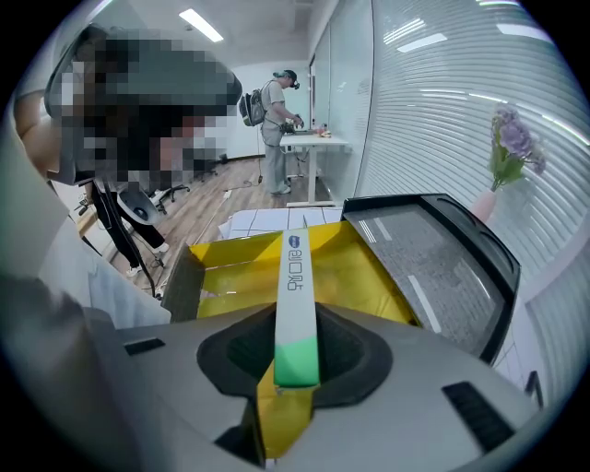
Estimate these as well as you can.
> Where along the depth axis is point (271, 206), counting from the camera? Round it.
Roughly 68 in.
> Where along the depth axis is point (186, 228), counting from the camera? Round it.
Roughly 58 in.
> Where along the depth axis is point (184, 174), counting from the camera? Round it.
Roughly 102 in.
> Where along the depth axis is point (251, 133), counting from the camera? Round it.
Roughly 116 in.
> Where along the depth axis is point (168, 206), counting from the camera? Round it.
Roughly 74 in.
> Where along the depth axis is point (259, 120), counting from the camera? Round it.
Roughly 50 in.
